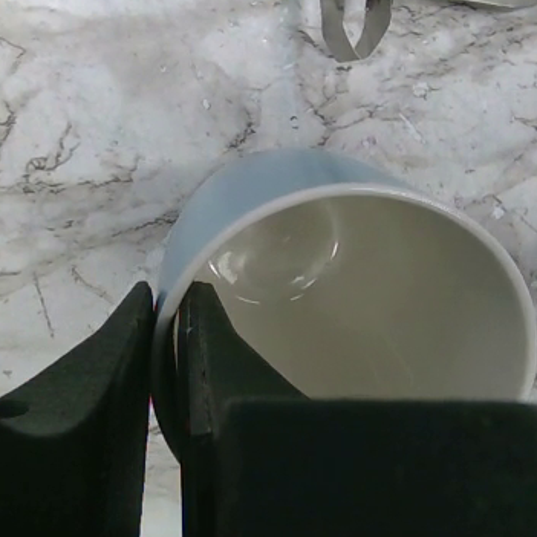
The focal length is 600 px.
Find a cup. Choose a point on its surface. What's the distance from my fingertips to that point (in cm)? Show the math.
Where the fingertips would meet: pixel (170, 295), depth ≈ 14.9 cm
Cup: pixel (363, 285), depth ≈ 19.2 cm
Ahead = object depth − fingertip depth = 19.2 − 14.9 = 4.3 cm
Right of the fingertips ≈ 6.0 cm
Down from the fingertips ≈ 0.2 cm
Straight-line distance = √(ahead² + right² + down²) = √(4.3² + 6.0² + 0.2²) = 7.4 cm
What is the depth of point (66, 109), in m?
0.254
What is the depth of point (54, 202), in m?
0.262
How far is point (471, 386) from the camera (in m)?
0.147
